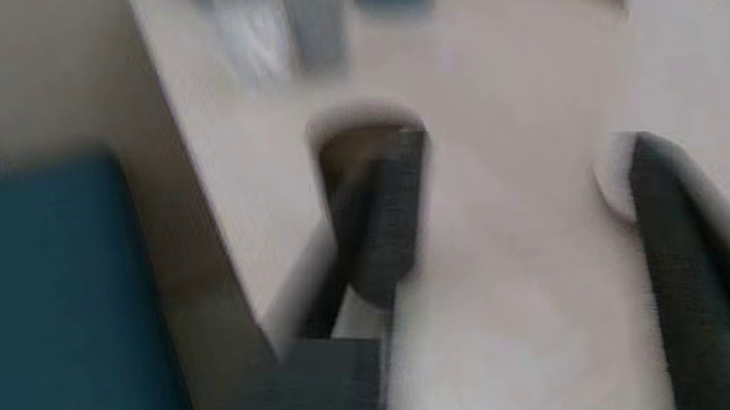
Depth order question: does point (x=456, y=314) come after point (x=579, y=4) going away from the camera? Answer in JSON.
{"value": false}
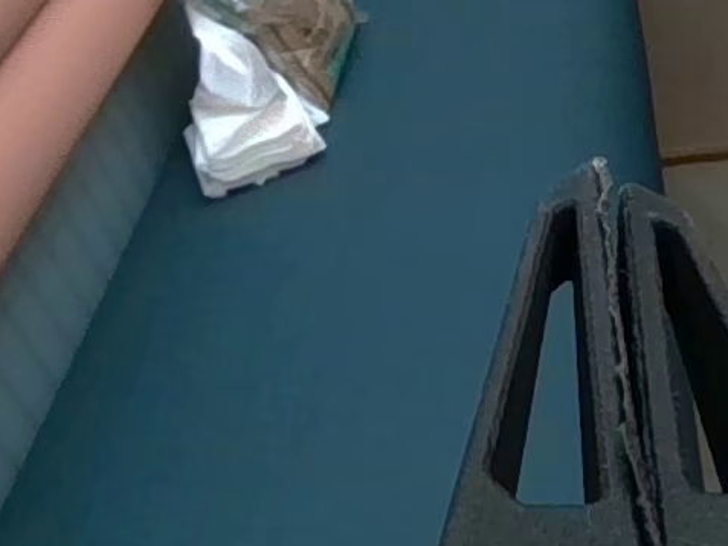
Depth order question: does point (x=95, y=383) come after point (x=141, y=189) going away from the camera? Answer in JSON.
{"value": false}
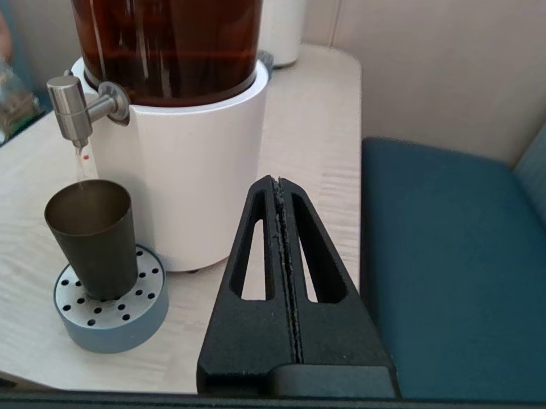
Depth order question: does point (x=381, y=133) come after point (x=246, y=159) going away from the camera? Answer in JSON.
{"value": true}
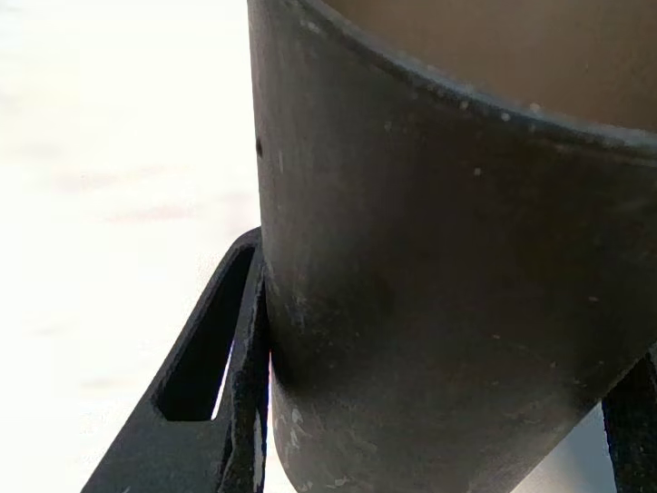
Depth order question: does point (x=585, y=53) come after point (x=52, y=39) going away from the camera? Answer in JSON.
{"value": false}
